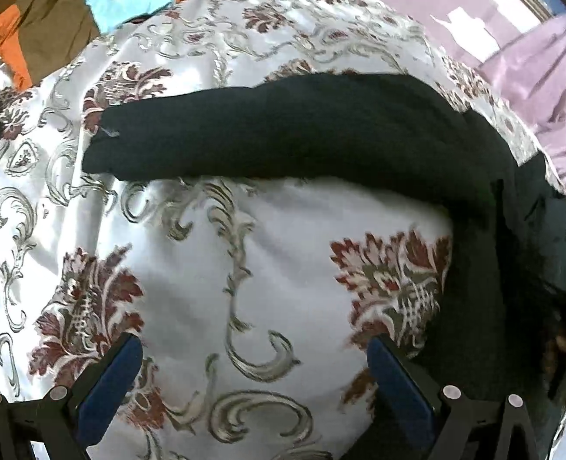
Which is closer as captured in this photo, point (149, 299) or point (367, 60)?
point (149, 299)

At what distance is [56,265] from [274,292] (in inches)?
8.58

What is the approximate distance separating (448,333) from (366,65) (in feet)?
1.18

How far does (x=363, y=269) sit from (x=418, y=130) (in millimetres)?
170

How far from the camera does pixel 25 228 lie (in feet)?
0.63

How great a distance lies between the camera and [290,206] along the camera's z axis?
0.19 metres

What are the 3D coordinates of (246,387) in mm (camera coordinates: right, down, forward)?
(-18, 82, 121)

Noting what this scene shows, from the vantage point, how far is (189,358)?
136 millimetres

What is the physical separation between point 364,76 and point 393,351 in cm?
31.0

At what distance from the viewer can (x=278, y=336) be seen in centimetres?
13.2

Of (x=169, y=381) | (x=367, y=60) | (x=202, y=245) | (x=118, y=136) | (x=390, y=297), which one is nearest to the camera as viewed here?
(x=169, y=381)

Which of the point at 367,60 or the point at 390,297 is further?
the point at 367,60

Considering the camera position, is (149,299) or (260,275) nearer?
(260,275)

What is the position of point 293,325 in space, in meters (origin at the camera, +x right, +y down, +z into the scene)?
(0.006, 0.051, 0.137)

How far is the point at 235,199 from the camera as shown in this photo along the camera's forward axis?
195 mm

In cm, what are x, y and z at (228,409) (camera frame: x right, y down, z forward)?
(-2.7, 9.4, 11.6)

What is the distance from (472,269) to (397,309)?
88mm

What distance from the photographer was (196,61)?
1.117ft

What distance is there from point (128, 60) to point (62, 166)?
210 mm

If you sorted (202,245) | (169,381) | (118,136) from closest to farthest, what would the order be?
(169,381) → (202,245) → (118,136)

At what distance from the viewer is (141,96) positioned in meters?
0.30

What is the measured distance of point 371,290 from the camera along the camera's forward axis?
0.16 m

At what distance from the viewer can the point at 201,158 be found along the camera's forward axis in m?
0.22
